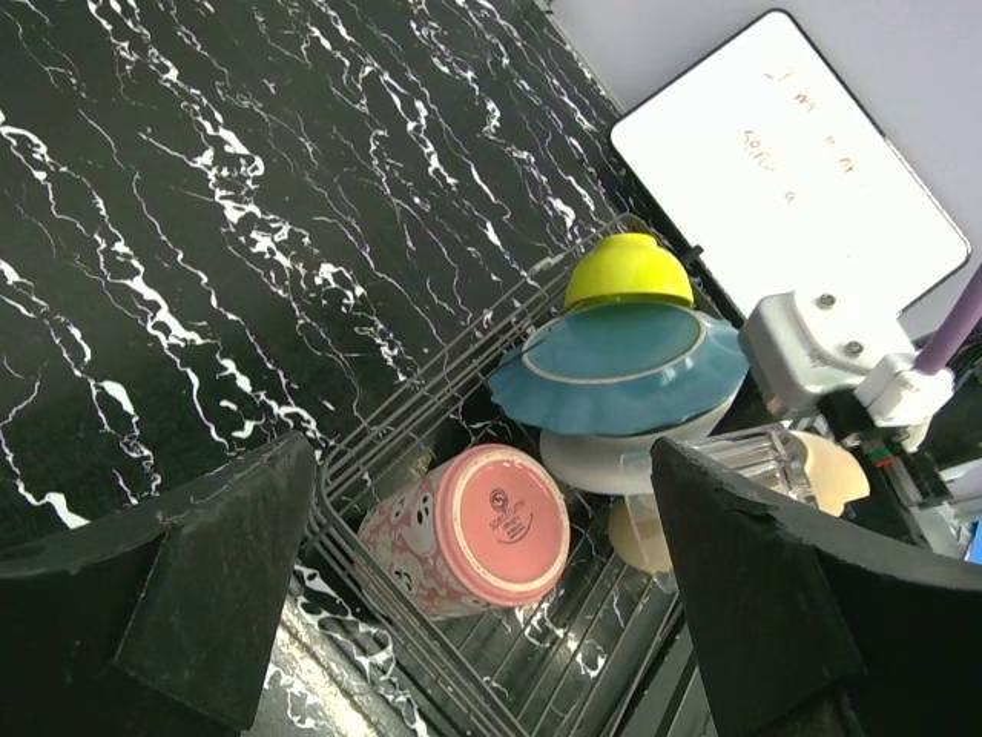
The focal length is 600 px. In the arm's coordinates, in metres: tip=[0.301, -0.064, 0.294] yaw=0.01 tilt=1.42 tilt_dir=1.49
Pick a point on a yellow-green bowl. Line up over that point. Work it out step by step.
Yellow-green bowl: pixel (629, 267)
Where the gripper would land: (257, 609)
Offset right in the picture ~ 0.219 m
Offset up in the picture ~ 0.268 m
Picture right, in the arm's axes = (cos(yaw), sin(yaw)) = (cos(0.01), sin(0.01)) = (1.000, 0.010)
Picture up, in the arm's axes = (-sin(yaw), cos(yaw)) = (-0.010, 1.000)
Move = offset right * picture right + offset up * picture up = 0.219 * (1.000, 0.010) + 0.268 * (-0.010, 1.000) = (0.216, 0.270) m
New position = tip + move = (0.301, -0.064) + (0.216, 0.270) = (0.517, 0.206) m
Distance to move = sqrt(0.216**2 + 0.270**2) = 0.346 m
Lined up already (within 0.02 m)? 0.346 >= 0.02, so no
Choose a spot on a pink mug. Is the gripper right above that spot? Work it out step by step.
Pink mug: pixel (471, 538)
Where the gripper would land: (257, 609)
Offset right in the picture ~ 0.073 m
Offset up in the picture ~ 0.023 m
Picture right, in the arm's axes = (cos(yaw), sin(yaw)) = (cos(0.01), sin(0.01)) = (1.000, 0.010)
Picture up, in the arm's axes = (-sin(yaw), cos(yaw)) = (-0.010, 1.000)
Move = offset right * picture right + offset up * picture up = 0.073 * (1.000, 0.010) + 0.023 * (-0.010, 1.000) = (0.073, 0.024) m
New position = tip + move = (0.301, -0.064) + (0.073, 0.024) = (0.374, -0.040) m
Distance to move = sqrt(0.073**2 + 0.024**2) = 0.077 m
Lined up (within 0.02 m)? 0.077 >= 0.02, so no
